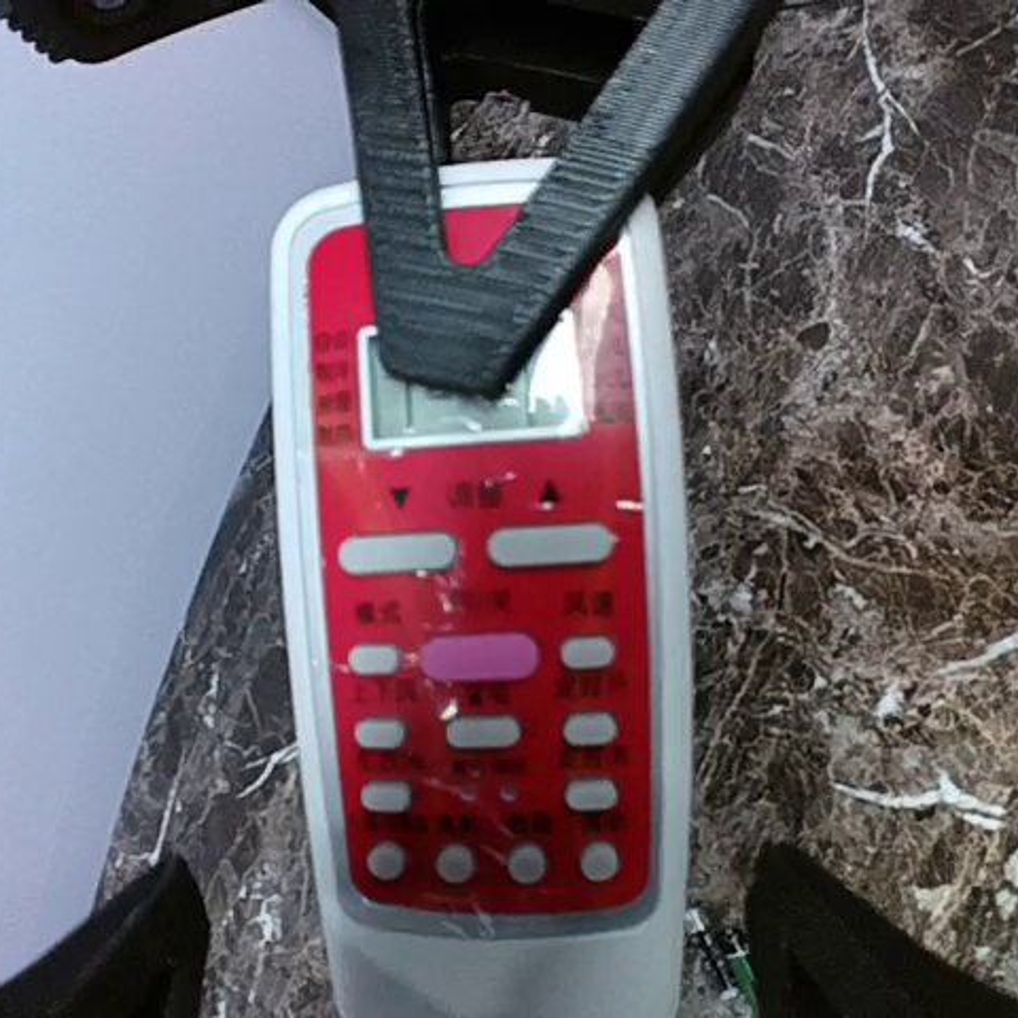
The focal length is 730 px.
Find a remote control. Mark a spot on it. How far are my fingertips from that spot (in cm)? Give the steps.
Where the fingertips would meet: at (479, 897), depth ≈ 9.2 cm
Remote control: at (486, 552), depth ≈ 8.7 cm
Forward = object depth − fingertip depth = 8.7 − 9.2 = -0.5 cm
Right of the fingertips ≈ 0.1 cm
Down from the fingertips ≈ -4.9 cm
Total distance = √(forward² + right² + down²) = √((-0.5)² + 0.1² + (-4.9)²) = 4.9 cm
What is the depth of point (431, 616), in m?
0.088
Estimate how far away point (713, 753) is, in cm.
28.3
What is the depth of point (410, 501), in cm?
8.9
